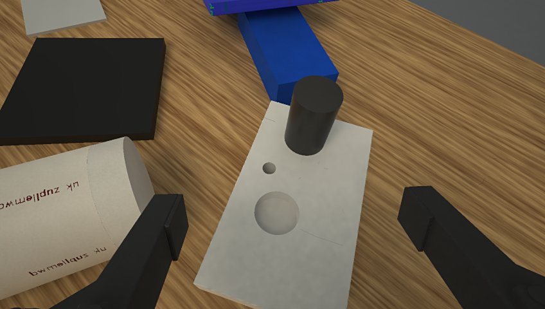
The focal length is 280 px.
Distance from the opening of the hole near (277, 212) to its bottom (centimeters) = 1.0 cm
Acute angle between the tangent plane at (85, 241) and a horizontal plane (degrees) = 60°
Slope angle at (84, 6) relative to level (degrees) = 0°
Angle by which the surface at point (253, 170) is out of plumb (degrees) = 90°
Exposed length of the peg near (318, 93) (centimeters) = 4.1 cm
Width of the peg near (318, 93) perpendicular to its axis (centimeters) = 2.6 cm
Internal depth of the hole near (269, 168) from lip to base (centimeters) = 1.2 cm
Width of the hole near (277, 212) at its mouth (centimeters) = 2.5 cm
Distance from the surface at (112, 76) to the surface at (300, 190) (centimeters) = 16.6 cm
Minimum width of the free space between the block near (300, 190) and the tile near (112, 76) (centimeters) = 7.0 cm
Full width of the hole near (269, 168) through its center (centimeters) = 0.8 cm
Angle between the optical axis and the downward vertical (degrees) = 32°
